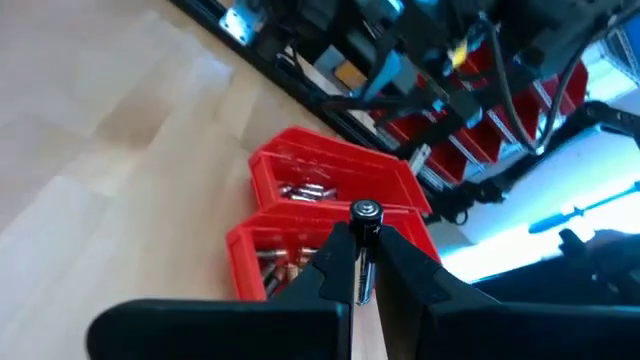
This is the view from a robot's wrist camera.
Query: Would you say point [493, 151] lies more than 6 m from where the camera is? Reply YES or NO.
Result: NO
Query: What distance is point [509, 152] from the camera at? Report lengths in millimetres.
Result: 2796 mm
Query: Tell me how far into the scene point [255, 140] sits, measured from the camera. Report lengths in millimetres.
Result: 481 mm
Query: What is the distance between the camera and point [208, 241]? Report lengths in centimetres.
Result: 34.2 cm
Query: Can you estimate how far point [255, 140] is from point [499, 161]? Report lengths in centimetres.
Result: 279.7 cm
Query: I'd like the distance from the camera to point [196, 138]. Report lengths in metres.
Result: 0.401 m
